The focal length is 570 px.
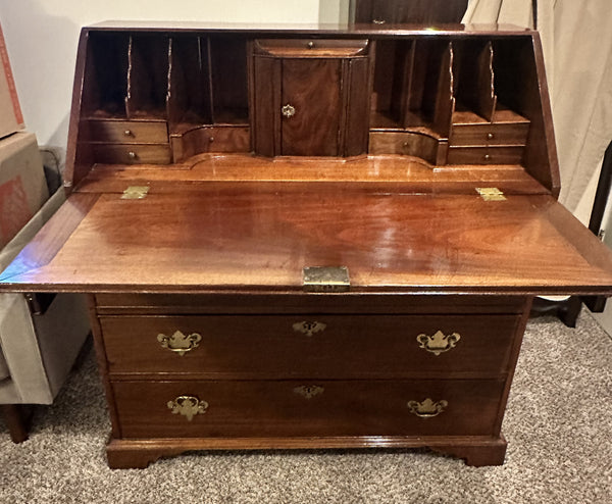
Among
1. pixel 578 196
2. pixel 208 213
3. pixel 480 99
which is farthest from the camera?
pixel 578 196

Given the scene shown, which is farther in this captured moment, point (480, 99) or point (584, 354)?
point (584, 354)

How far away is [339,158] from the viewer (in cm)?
154

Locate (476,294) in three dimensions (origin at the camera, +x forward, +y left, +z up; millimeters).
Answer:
(1048, -315, -78)

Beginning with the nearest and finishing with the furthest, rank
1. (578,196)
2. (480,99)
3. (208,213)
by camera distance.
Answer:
(208,213), (480,99), (578,196)

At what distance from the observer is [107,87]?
1.55 metres

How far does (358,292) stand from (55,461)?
3.46 feet

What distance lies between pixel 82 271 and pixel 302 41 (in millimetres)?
787

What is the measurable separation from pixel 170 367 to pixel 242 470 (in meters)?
0.38

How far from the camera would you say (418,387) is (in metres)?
1.43

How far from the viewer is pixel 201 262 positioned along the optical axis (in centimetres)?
109

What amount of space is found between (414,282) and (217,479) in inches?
33.1

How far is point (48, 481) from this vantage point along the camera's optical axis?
149cm

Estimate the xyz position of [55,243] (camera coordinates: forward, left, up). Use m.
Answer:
(1.15, 0.51, 0.02)

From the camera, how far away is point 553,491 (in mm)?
1490

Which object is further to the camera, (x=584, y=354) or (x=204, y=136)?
(x=584, y=354)

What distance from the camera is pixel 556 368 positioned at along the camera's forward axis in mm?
1919

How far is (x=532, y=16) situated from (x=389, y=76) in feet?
1.65

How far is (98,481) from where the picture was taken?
1487 millimetres

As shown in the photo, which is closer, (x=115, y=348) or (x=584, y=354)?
(x=115, y=348)

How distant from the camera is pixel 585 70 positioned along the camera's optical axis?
175 cm

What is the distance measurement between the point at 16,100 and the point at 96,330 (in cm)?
79

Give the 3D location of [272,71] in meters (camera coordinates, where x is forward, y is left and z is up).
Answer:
(1.44, 0.08, 0.45)
